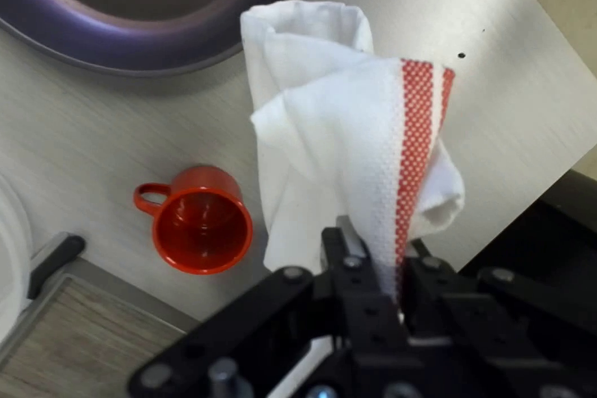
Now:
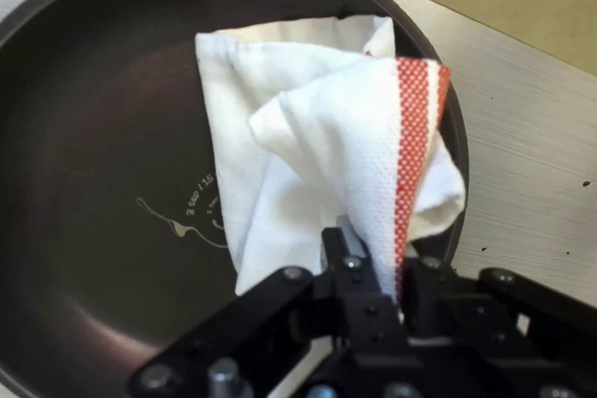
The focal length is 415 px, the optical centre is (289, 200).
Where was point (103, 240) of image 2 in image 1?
out of view
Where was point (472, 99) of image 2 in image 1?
out of view
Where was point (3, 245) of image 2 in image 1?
out of view
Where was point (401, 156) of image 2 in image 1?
moved
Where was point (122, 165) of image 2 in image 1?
out of view
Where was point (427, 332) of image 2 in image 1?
on the gripper
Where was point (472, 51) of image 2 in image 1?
out of view
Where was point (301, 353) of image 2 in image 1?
on the gripper
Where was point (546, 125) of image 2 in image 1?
out of view
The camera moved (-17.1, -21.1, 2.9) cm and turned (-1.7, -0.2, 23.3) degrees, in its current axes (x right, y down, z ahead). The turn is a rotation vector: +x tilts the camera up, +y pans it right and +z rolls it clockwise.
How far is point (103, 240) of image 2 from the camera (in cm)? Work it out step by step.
Match in image 1: out of view, so can't triangulate
Depth ≈ 27.6 cm
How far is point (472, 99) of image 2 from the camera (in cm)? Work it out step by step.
Match in image 1: out of view, so can't triangulate
Depth ≈ 32.4 cm
